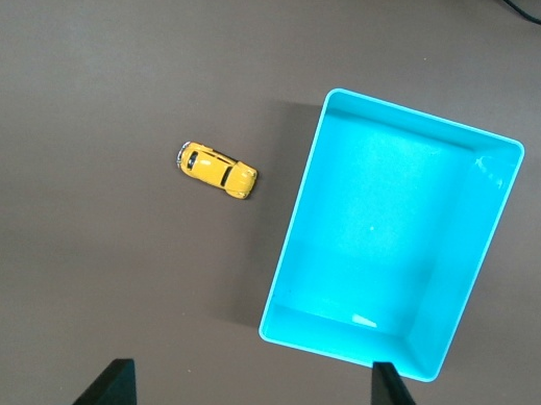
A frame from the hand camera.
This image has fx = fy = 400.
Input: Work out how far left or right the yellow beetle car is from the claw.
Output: 95 mm to the left.
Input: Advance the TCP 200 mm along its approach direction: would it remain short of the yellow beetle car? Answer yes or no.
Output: Yes.
